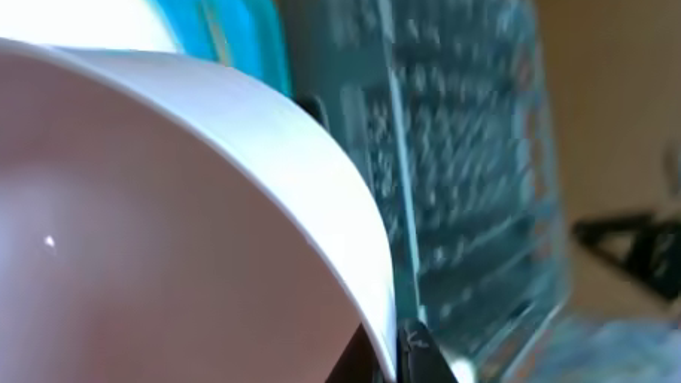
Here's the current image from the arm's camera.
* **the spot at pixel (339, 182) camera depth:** 10.1 centimeters
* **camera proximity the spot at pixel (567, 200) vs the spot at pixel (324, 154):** the spot at pixel (324, 154)
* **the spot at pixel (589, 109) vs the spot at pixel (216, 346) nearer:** the spot at pixel (216, 346)
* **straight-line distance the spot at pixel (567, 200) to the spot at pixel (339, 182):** 101.6 centimeters
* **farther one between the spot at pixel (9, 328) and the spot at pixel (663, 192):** the spot at pixel (663, 192)
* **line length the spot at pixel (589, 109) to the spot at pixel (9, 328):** 102.7 centimeters
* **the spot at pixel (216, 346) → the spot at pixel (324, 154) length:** 7.4 centimeters
